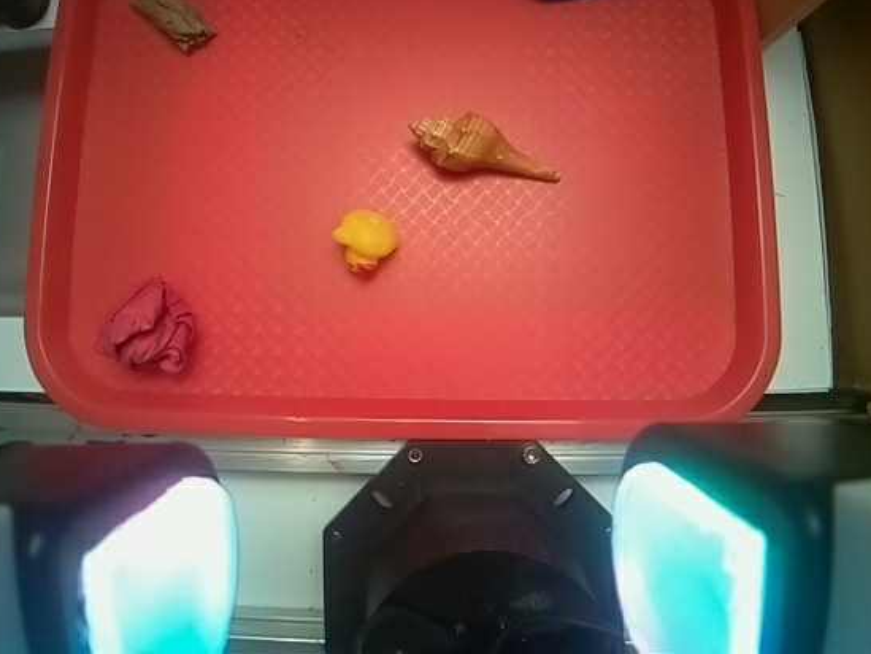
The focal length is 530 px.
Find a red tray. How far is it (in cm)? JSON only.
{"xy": [402, 410], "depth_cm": 28.7}
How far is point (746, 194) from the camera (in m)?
0.298
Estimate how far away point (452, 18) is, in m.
0.319
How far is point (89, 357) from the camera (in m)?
0.299
